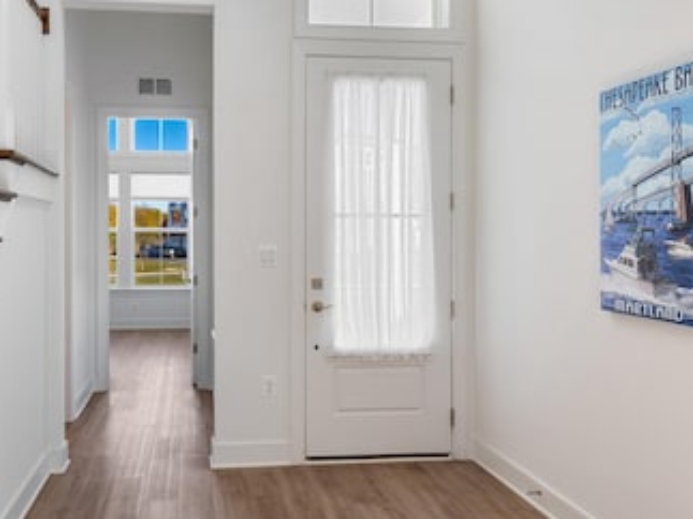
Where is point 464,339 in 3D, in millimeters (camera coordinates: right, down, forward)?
(695, 475, 4305)

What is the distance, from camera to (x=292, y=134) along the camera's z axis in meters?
3.99

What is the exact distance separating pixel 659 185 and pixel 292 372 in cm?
224

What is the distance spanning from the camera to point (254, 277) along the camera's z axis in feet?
13.2

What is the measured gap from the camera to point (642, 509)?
9.40 feet

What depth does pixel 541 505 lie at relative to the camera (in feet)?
11.7

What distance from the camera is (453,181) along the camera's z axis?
4.23m

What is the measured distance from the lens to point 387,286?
4167mm

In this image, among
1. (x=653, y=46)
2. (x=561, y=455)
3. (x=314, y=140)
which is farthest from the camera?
(x=314, y=140)

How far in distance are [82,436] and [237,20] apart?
2848 mm

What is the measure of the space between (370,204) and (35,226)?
1879 millimetres

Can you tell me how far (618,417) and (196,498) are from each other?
203cm

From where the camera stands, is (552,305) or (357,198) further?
(357,198)

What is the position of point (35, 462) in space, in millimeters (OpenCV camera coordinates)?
(-1608, 1042, 3492)

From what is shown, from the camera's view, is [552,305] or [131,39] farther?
[131,39]

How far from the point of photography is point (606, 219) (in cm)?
300

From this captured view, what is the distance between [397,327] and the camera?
4194 mm

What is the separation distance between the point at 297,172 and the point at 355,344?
1070mm

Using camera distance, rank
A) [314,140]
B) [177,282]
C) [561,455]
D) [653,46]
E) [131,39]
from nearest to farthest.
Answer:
[653,46] < [561,455] < [314,140] < [131,39] < [177,282]

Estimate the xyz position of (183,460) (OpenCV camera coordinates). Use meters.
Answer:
(-0.98, 1.18, 4.11)

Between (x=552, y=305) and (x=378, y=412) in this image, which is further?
(x=378, y=412)

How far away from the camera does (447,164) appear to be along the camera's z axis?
422cm

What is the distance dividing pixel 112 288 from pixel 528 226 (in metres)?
6.77
